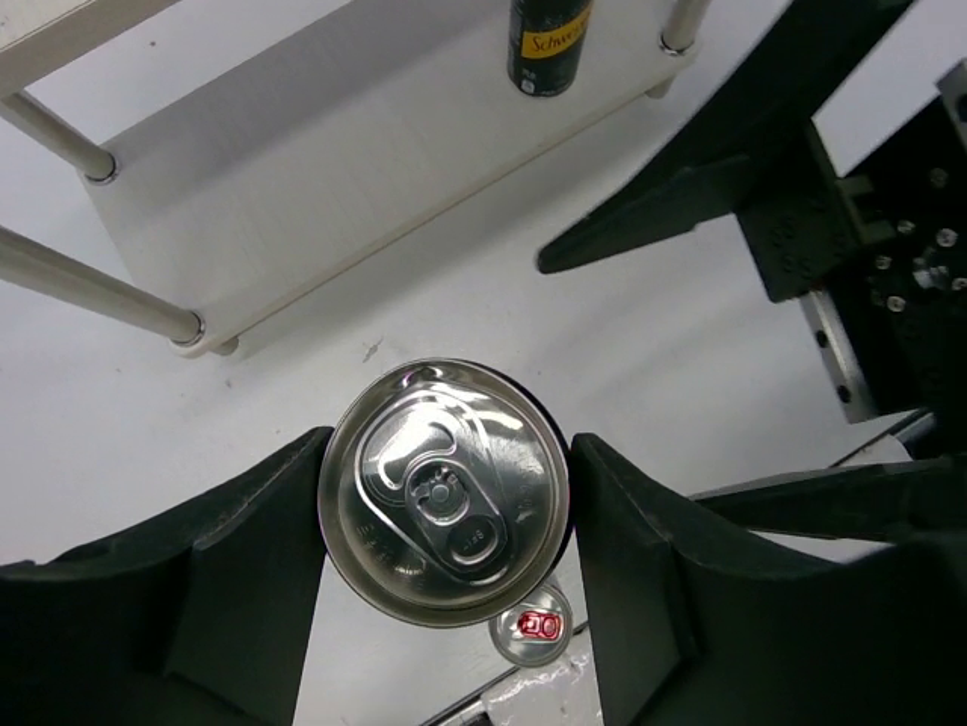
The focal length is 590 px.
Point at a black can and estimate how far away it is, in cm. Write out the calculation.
Location: (549, 29)
Edges: (509, 45), (580, 49)
Apparent size = √((580 − 509)² + (49 − 45)²) = 71 px
Physical size ≈ 5.1 cm
Depth = focal length × physical size / apparent size = 590 × 5.1 / 71 = 42.4 cm
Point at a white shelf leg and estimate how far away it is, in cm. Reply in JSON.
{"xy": [38, 129], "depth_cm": 40.6}
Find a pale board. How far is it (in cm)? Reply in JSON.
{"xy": [384, 114], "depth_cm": 48.4}
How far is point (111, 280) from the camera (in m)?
0.354
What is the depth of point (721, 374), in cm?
50.4
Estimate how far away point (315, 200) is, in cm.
47.5
